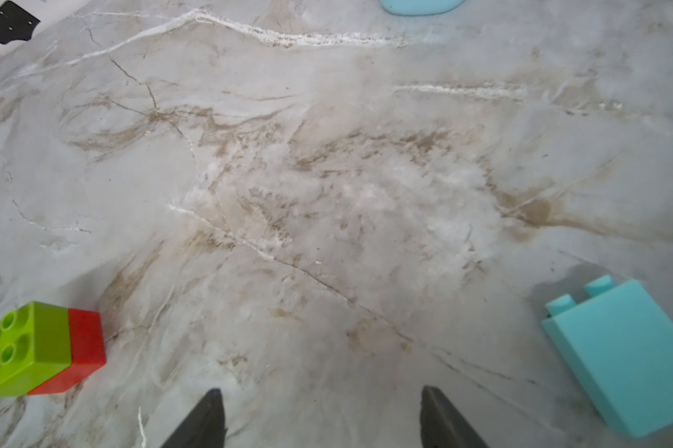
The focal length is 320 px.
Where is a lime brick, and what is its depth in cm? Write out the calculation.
Location: (23, 345)
Edge pixels: (1, 319), (41, 383)
Span in pixels = √((41 − 1)² + (383 − 319)²) = 75 px
Real span ≈ 3.6 cm
Distance = focal length × real span ÷ span in pixels = 320 × 3.6 ÷ 75 = 15.4 cm
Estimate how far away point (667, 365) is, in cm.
10.4
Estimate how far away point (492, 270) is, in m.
0.142
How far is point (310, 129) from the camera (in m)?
0.197
